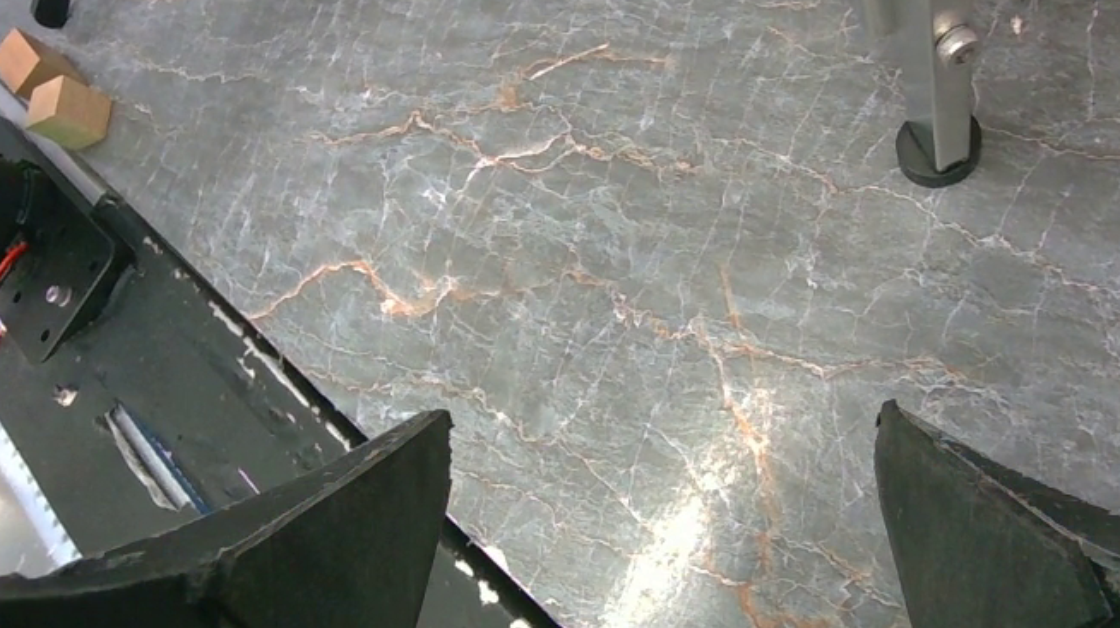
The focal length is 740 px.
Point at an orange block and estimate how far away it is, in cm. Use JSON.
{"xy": [71, 108], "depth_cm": 38.6}
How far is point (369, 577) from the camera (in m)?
0.11
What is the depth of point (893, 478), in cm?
13.7
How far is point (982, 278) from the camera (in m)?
0.20
